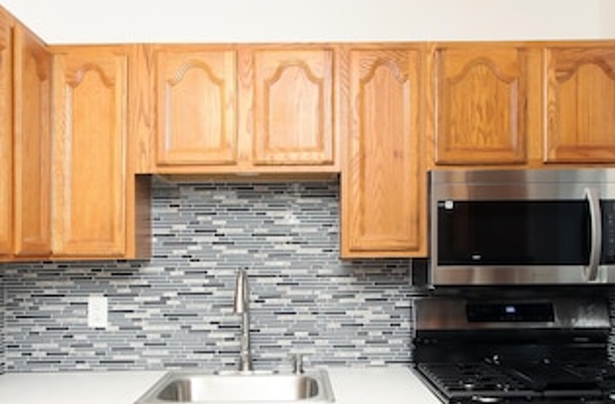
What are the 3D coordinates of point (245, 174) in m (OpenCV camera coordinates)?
(-0.24, -0.10, 2.30)

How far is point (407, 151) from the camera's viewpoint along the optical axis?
2242 millimetres

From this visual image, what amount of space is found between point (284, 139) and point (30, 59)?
91 cm

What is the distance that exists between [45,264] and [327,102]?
1.32m

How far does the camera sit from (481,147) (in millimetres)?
2256

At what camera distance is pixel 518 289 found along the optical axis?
2440 mm

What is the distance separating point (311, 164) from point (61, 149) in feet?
2.99

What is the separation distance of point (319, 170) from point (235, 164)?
0.31 meters

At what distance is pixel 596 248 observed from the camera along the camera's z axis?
6.93 ft

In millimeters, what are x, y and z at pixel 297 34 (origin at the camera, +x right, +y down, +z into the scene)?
(-46, -678, 2530)

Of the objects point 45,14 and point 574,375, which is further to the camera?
point 45,14

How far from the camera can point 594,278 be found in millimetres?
2135

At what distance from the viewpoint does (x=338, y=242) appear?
249 cm

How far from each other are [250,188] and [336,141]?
459 mm

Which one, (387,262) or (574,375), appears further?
(387,262)

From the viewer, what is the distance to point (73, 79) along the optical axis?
221 cm

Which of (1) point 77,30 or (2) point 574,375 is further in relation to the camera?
(1) point 77,30

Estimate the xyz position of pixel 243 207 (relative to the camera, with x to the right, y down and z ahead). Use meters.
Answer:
(-0.27, 0.03, 2.48)

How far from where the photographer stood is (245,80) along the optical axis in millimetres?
2229

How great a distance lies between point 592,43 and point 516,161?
0.49 metres

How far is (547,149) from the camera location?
7.44 feet
